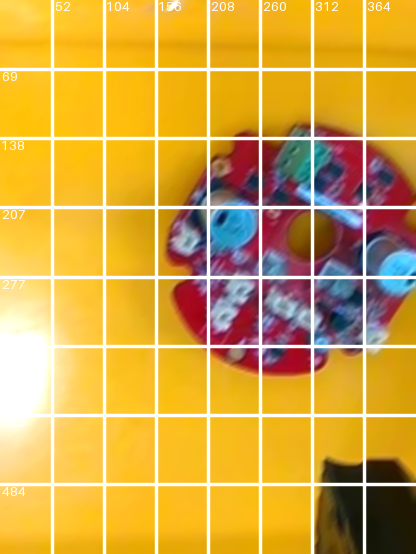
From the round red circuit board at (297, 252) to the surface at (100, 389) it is four inches.
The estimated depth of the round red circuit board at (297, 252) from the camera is eleven inches.
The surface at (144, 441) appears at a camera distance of thirteen inches.
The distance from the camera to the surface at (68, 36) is seven inches.
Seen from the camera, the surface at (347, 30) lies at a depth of seven inches.
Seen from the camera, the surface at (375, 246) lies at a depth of eleven inches.
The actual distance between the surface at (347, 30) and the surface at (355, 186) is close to four inches.
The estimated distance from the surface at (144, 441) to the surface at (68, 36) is eight inches.
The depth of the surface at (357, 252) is eleven inches.
